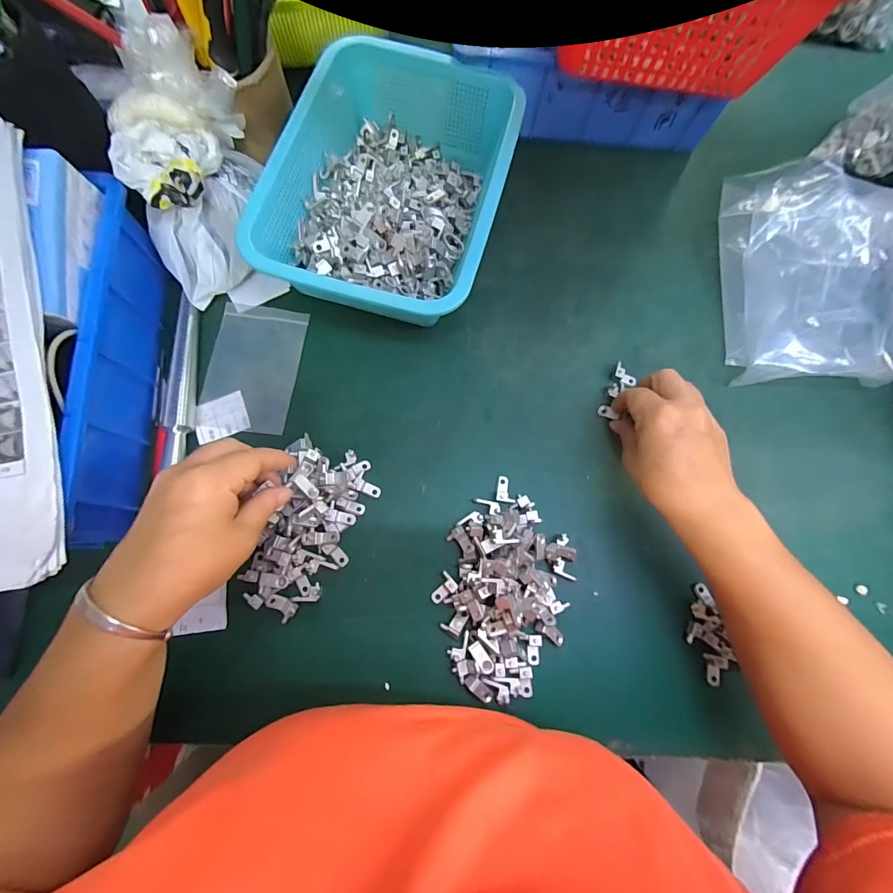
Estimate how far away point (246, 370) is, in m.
0.359
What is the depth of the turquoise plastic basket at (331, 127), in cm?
37.0
